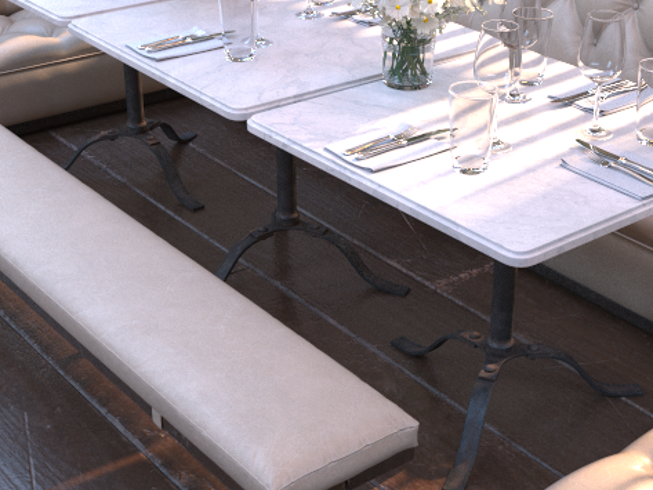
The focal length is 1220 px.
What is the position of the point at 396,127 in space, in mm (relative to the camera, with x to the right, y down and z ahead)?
(142, -235, 2448)

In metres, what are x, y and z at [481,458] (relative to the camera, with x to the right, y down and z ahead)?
(0.33, 0.46, 2.59)

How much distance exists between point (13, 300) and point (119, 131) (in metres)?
0.84

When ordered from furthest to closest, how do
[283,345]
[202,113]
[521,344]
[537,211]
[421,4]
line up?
[202,113] > [521,344] > [421,4] > [283,345] > [537,211]

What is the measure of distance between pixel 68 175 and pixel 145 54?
35cm

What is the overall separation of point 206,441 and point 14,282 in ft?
2.50

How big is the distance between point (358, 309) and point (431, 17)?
909 mm

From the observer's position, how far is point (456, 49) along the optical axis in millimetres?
2917

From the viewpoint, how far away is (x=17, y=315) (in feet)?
10.3

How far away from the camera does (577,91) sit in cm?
263

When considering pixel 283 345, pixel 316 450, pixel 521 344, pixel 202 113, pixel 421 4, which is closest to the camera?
pixel 316 450

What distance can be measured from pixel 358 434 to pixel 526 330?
3.72ft

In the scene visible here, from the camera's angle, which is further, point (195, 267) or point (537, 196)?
point (195, 267)

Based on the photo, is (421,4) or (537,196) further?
(421,4)

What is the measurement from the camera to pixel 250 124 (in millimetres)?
2503

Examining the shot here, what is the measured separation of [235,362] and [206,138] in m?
2.09

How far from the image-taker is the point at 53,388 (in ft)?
9.32

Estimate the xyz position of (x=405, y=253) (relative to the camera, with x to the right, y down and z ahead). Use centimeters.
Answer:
(22, 2, 343)

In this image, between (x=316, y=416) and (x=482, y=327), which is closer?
(x=316, y=416)

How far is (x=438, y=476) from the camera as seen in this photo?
253cm

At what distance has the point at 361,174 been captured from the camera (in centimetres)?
226

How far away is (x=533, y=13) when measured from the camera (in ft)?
8.18

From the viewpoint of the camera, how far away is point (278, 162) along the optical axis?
3.19 metres
